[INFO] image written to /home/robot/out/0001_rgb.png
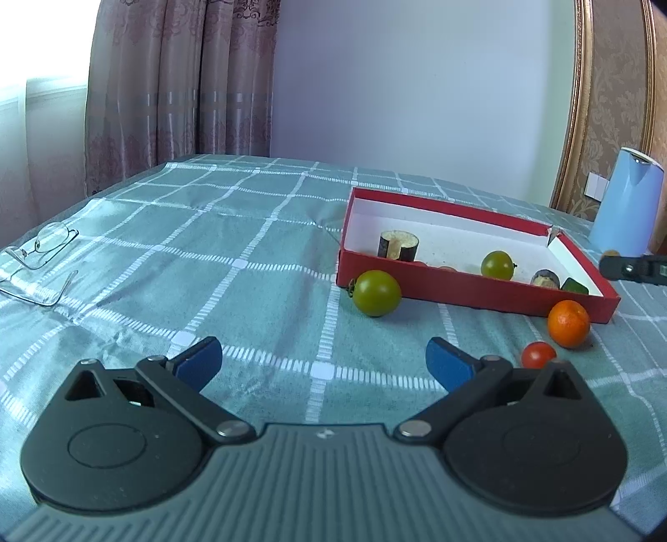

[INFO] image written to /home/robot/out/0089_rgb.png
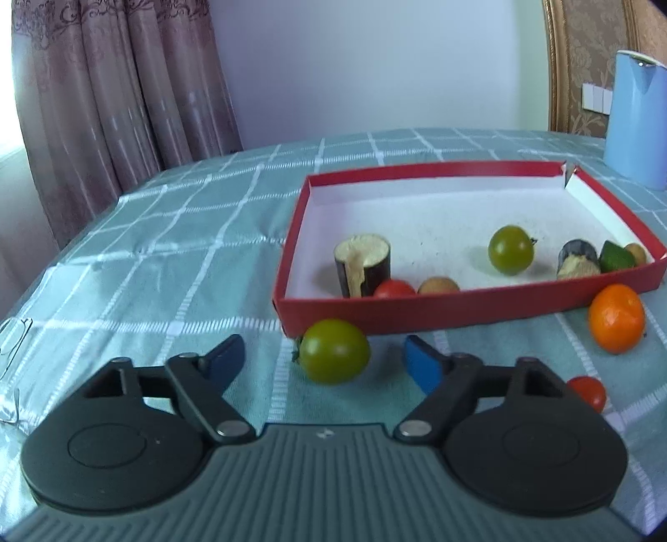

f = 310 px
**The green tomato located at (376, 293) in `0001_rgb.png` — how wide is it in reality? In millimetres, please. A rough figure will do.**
35

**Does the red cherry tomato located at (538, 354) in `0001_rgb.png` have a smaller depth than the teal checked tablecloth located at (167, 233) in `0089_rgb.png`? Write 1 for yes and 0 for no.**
1

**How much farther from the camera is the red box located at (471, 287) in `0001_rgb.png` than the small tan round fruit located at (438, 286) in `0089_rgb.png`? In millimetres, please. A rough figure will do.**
69

